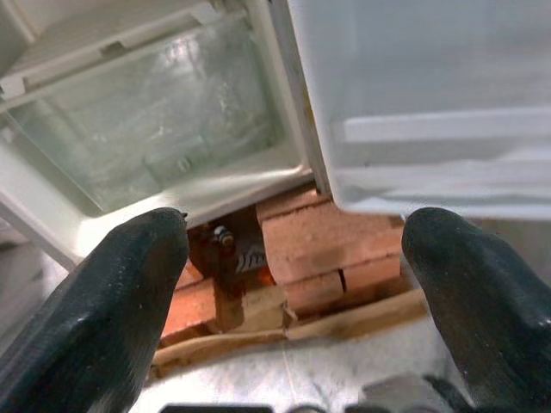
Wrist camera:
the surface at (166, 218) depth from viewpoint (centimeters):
8.6
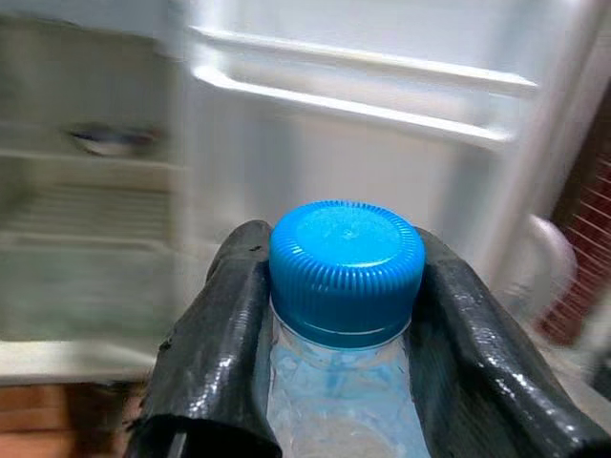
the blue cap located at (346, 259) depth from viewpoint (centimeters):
6.8
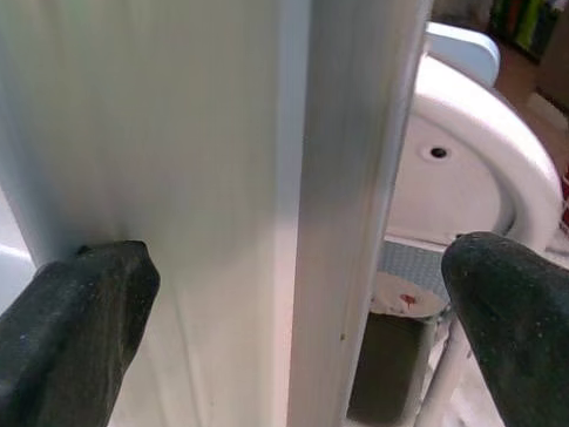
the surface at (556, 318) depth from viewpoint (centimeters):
6.9
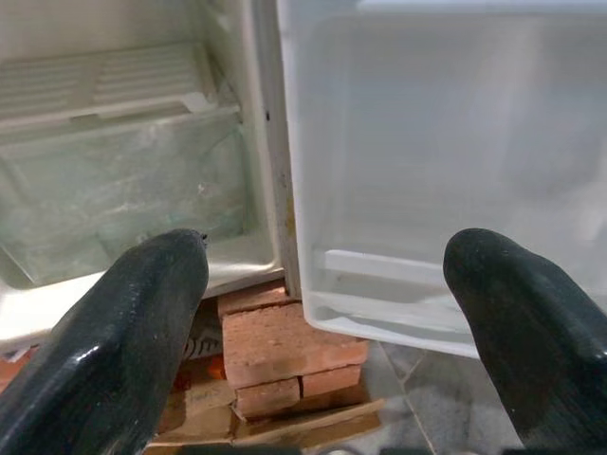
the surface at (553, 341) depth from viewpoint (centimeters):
6.3
